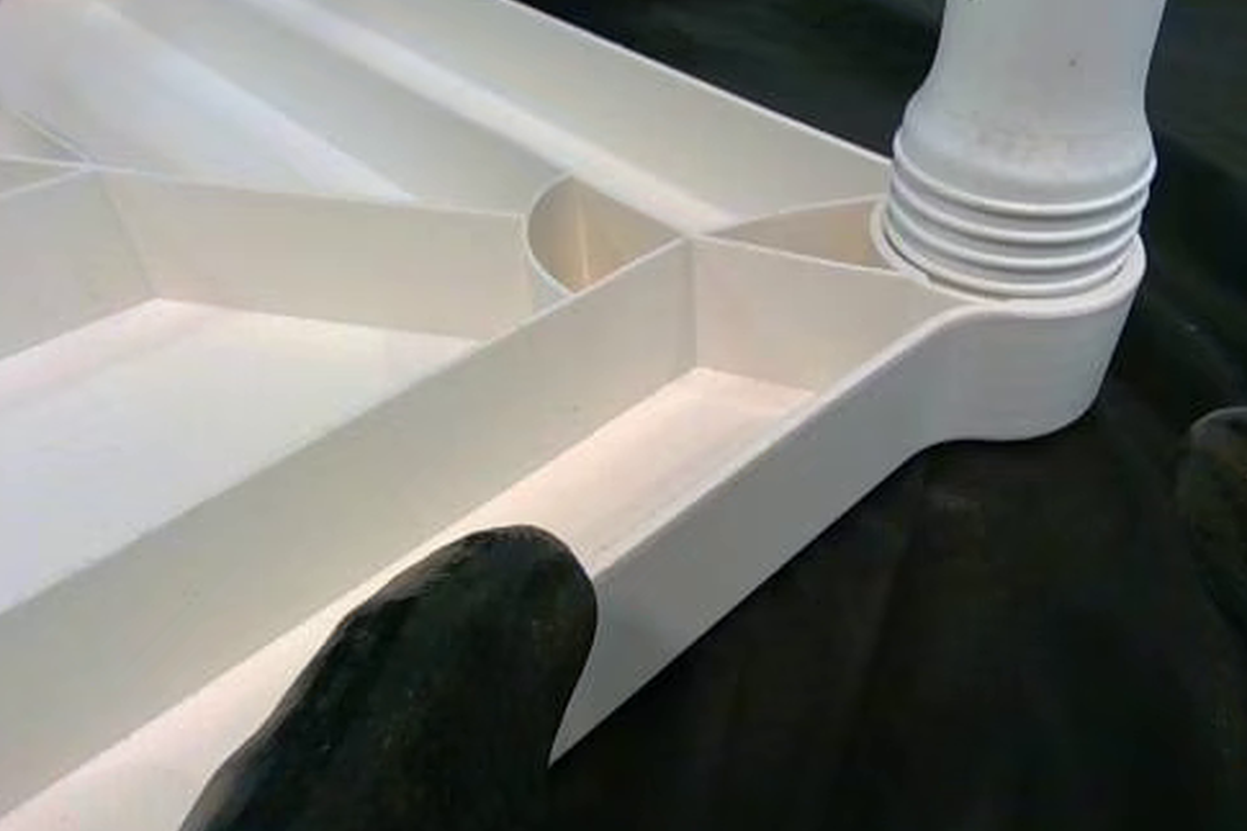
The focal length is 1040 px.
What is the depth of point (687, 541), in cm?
13.4
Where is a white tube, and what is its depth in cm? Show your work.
Pixel: (1022, 153)
Endpoints: (948, 10), (1150, 46)
Span in pixels = sqrt((1150 - 948)**2 + (46 - 10)**2) = 205 px
True span ~ 3.3 cm
Depth = focal length * true span / span in pixels = 1040 * 3.3 / 205 = 16.7 cm
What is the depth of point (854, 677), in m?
0.149
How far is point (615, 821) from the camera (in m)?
0.129
